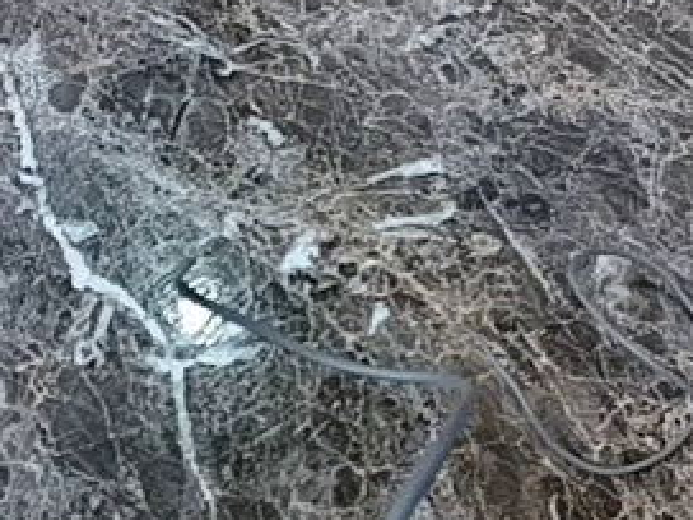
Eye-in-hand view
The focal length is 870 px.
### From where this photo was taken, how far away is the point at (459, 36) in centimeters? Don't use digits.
twenty-eight centimetres

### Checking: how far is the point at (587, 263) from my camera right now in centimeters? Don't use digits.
twenty-four centimetres

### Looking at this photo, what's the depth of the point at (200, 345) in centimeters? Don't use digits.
twenty-five centimetres

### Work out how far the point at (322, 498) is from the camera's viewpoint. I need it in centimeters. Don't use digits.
twenty-two centimetres

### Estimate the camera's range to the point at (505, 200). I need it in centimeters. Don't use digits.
twenty-five centimetres

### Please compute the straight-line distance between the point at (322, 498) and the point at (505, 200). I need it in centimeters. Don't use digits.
ten centimetres

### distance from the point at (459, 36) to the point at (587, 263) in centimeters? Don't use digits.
nine centimetres

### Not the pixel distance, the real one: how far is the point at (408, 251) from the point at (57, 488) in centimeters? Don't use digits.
twelve centimetres

